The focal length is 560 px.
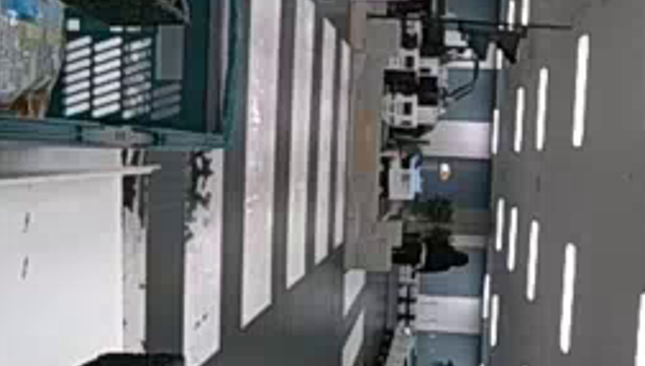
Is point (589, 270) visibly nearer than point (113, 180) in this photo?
No

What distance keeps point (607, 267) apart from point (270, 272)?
3.099 meters

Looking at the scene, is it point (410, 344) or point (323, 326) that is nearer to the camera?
point (323, 326)

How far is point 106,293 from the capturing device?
23.80 inches

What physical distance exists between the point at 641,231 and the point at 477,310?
9274 millimetres

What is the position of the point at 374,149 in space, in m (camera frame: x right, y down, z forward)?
(0.707, -0.437, 7.300)

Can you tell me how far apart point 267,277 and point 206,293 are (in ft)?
3.199

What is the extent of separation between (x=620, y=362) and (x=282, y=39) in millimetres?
3675

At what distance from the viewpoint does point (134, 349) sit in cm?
214.4

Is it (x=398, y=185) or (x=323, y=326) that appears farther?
(x=398, y=185)

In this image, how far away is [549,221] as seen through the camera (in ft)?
24.197

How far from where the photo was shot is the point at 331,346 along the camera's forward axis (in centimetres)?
607.7

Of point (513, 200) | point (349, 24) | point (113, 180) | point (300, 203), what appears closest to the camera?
point (113, 180)

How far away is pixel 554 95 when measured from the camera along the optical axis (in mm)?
7404

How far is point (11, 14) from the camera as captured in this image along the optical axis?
1.290ft

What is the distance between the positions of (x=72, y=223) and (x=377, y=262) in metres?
6.235

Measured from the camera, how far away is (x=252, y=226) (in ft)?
11.016

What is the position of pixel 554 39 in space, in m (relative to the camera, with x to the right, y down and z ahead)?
(3.314, -2.062, 7.599)

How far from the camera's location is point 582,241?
18.391 feet

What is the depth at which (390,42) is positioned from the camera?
6.647 metres

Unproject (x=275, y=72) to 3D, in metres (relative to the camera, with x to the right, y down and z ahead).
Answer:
(-0.292, -0.712, 3.670)

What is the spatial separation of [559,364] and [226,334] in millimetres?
4830

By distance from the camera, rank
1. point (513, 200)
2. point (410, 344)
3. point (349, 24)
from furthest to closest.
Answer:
point (410, 344) > point (513, 200) > point (349, 24)
